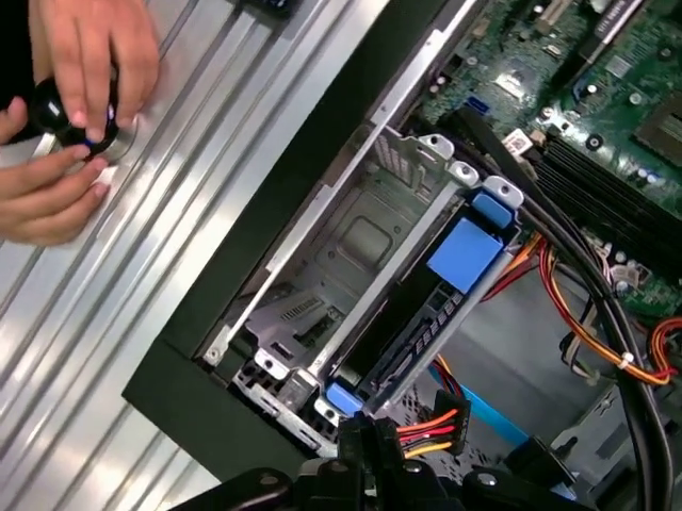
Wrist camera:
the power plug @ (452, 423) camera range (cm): 17.6
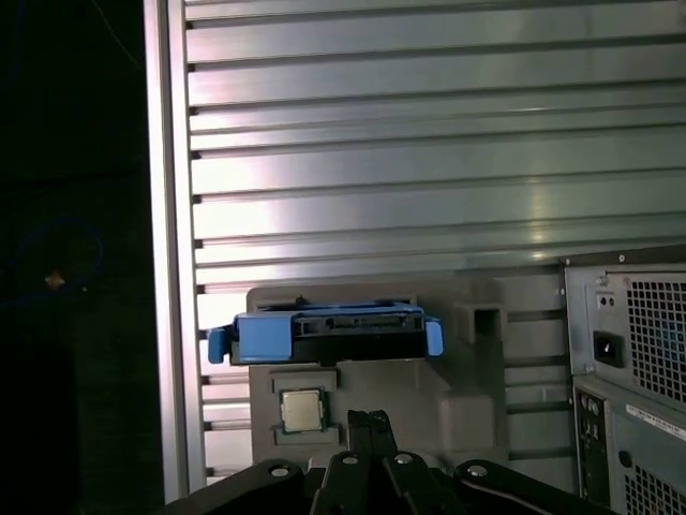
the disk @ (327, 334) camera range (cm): 21.5
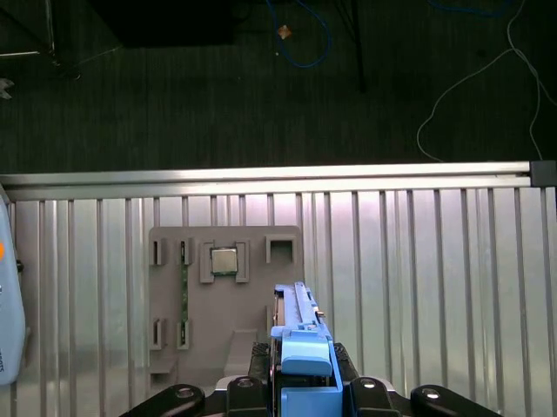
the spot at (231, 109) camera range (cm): 129.4
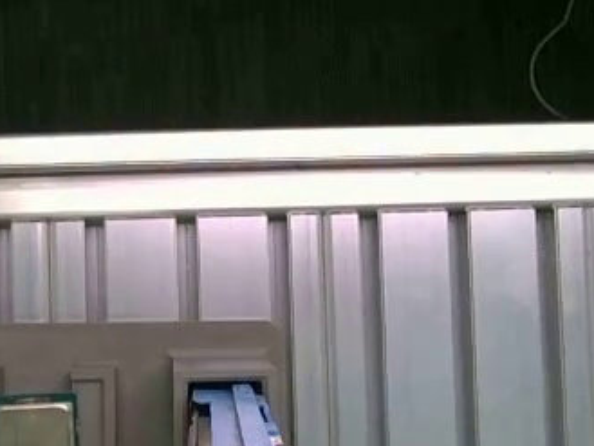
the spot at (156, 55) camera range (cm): 111.5
